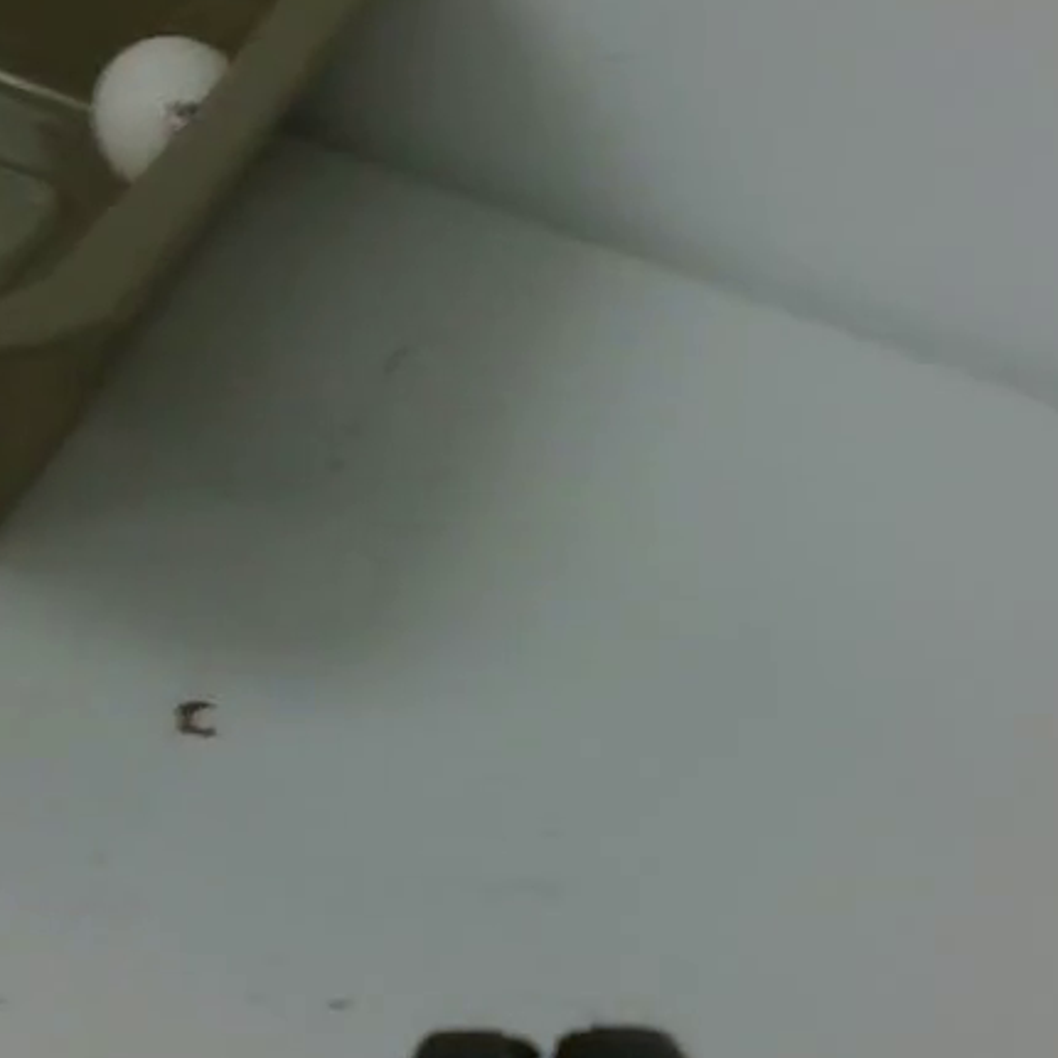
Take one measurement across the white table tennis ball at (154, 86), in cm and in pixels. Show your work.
True size: about 3.6 cm
Edges: (100, 146), (196, 40)
Size in the image = sqrt((196 - 100)^2 + (146 - 40)^2) = 143 px
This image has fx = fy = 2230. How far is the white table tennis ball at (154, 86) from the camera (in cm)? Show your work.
Depth = focal length * true size / size in the image = 2230 * 3.6 / 143 = 56.1 cm
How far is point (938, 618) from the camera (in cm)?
52.7
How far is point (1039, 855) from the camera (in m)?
0.481
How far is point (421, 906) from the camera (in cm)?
44.1
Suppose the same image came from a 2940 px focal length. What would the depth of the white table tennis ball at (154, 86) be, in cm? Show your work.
Depth = focal length * true size / size in the image = 2940 * 3.6 / 143 = 74.0 cm
